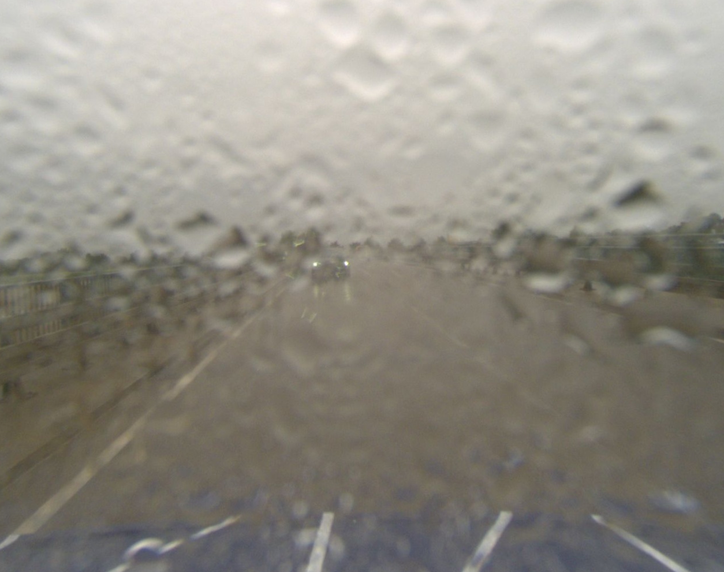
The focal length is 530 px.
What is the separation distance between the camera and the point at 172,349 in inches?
323

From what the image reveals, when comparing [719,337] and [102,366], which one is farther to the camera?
[719,337]

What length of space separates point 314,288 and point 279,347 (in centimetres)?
1072

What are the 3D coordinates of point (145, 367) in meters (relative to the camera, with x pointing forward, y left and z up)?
(6.96, 2.93, -1.09)

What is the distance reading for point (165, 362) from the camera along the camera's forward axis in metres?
7.26

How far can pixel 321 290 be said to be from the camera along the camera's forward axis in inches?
733

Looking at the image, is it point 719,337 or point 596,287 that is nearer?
point 719,337

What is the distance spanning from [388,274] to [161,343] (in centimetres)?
1839

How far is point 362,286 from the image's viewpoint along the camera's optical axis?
19.5 m

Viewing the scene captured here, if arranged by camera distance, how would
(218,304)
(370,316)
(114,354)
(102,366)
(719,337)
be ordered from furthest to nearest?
1. (218,304)
2. (370,316)
3. (719,337)
4. (114,354)
5. (102,366)

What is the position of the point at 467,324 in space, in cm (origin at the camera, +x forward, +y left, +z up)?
(1057, -204, -74)

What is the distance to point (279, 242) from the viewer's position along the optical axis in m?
76.5

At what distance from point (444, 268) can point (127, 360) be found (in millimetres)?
22762

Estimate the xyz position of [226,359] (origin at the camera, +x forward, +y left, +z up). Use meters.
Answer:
(7.79, 2.04, -1.10)

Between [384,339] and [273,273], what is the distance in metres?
19.2

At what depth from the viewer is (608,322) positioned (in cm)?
1026

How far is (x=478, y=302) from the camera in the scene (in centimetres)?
1398

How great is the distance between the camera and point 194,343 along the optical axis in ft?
28.6

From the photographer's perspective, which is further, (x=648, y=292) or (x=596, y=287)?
(x=596, y=287)

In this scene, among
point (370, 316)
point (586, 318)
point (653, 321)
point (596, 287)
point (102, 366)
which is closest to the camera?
point (102, 366)

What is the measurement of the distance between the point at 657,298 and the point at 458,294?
504 cm

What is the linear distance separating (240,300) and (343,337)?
23.1ft

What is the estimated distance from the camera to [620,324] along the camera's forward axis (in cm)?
1011
